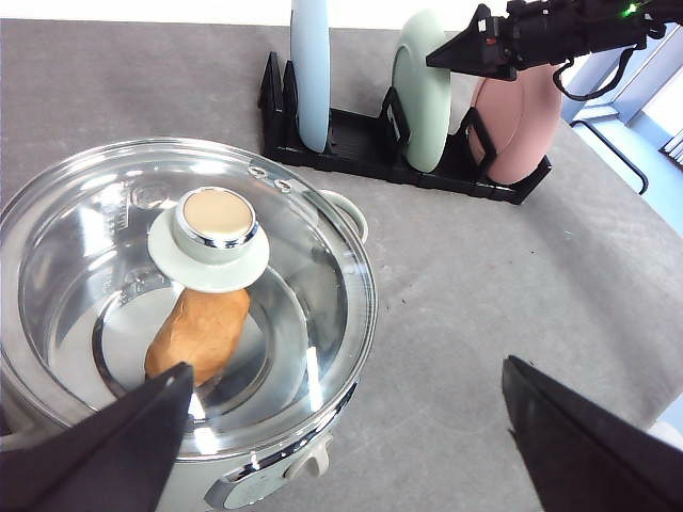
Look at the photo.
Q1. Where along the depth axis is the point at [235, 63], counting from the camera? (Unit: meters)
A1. Maybe 0.727 m.

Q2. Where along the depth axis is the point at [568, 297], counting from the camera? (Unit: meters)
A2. Maybe 0.663 m.

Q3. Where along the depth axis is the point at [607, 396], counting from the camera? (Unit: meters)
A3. Maybe 0.575 m.

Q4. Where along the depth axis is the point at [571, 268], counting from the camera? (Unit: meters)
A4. Maybe 0.707 m.

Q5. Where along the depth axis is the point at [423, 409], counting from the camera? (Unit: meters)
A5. Maybe 0.476 m.

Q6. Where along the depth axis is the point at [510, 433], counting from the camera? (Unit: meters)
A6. Maybe 0.497 m.

